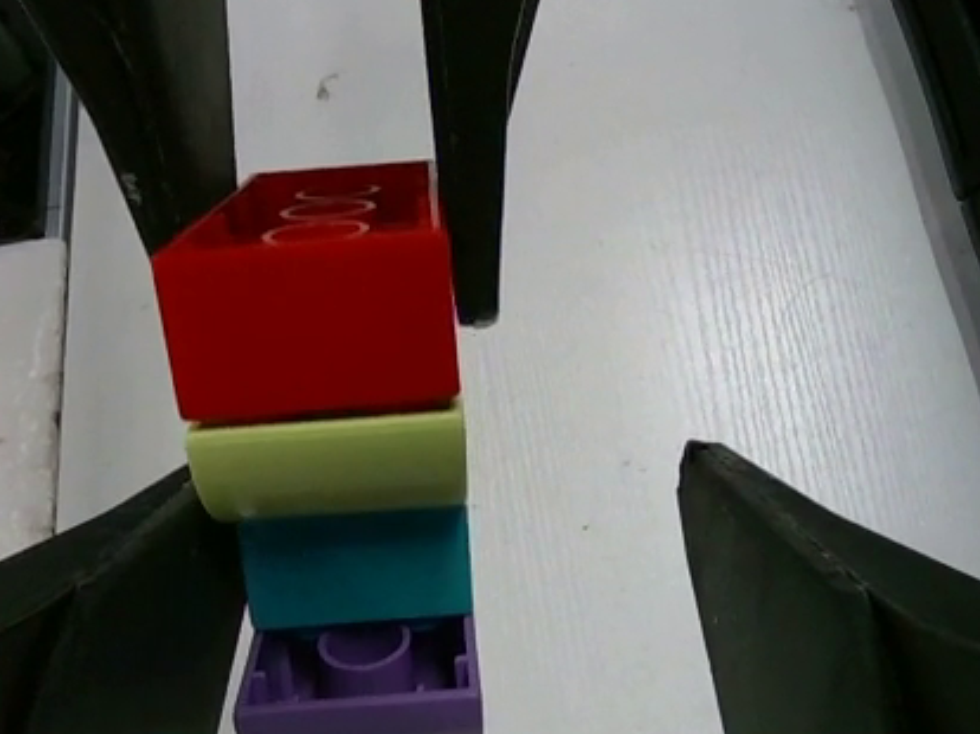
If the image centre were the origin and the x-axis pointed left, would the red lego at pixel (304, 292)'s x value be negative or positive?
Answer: positive
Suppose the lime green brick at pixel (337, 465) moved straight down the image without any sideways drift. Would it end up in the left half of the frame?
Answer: yes
